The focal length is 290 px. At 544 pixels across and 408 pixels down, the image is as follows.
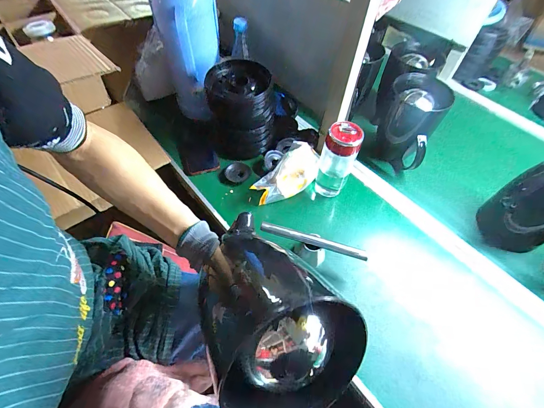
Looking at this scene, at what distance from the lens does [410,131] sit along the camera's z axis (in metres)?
0.68

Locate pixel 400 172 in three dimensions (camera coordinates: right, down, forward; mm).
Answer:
(321, -80, 723)

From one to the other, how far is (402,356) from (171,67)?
80.3 centimetres

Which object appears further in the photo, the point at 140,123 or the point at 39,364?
the point at 140,123

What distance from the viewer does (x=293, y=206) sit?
67.6 cm

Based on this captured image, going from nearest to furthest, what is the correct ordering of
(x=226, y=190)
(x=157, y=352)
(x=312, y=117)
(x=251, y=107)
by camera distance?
(x=157, y=352) < (x=251, y=107) < (x=226, y=190) < (x=312, y=117)

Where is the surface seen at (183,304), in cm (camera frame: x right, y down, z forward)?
(-13.2, 15.1, 43.2)

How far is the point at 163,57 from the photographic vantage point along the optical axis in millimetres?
718

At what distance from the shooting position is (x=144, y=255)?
487 millimetres

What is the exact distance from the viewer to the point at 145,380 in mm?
410

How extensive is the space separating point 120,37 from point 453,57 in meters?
1.00

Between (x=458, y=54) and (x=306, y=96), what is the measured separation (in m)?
0.53

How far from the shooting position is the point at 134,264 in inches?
17.99

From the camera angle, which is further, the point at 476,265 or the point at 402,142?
the point at 402,142

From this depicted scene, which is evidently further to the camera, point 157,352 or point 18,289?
point 157,352

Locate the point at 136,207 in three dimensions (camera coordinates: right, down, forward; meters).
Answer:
(-0.183, 0.005, 0.390)

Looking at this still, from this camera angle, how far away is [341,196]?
0.66 m

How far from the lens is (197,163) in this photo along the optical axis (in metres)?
0.95

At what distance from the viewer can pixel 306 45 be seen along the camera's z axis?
0.83 m

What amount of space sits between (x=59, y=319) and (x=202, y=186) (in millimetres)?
438

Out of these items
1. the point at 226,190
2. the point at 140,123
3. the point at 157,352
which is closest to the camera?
the point at 157,352

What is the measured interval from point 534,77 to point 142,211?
139.6 cm

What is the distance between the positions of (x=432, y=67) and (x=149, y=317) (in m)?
0.86
